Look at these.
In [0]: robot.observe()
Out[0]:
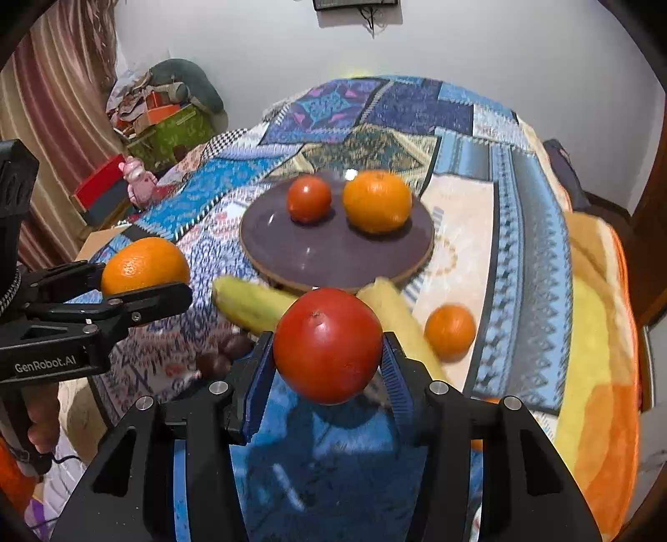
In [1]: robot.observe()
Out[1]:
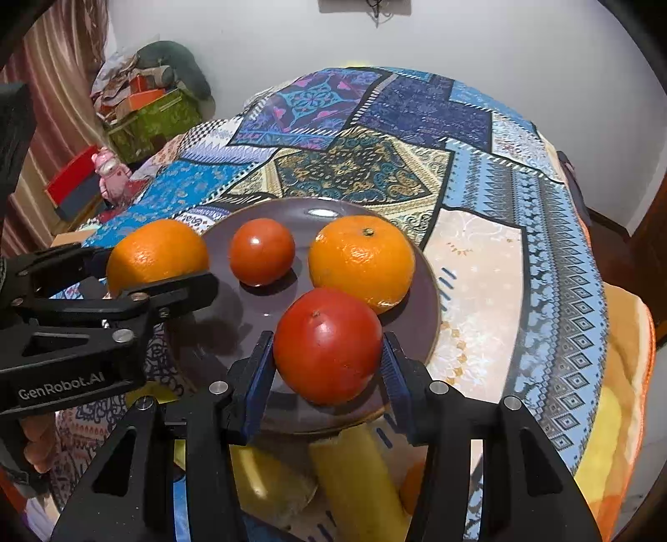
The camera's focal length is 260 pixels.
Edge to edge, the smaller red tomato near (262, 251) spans 47 mm.
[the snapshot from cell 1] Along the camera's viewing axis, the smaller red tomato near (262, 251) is 161 mm out.
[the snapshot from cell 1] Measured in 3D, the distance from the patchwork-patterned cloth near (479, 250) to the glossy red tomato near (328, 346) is 171 mm.
